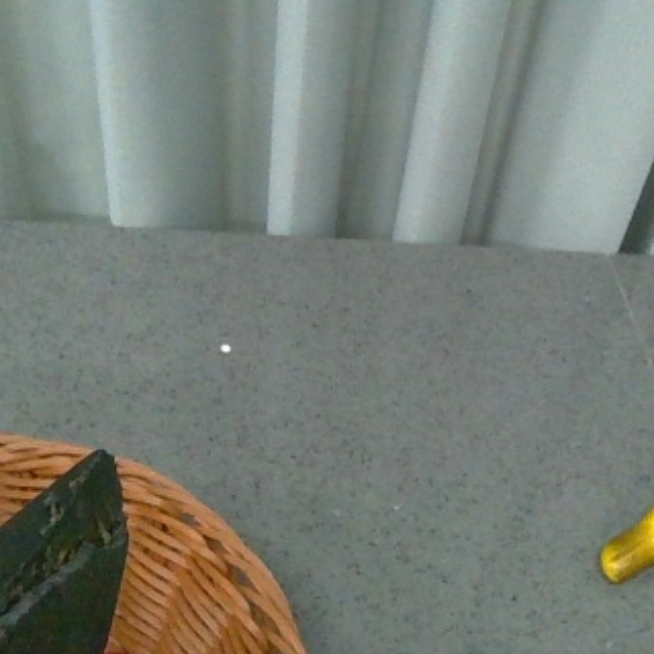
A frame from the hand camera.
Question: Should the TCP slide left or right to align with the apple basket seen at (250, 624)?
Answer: left

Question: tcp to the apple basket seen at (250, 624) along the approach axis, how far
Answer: about 9.5 centimeters

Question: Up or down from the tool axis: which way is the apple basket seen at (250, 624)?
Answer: down

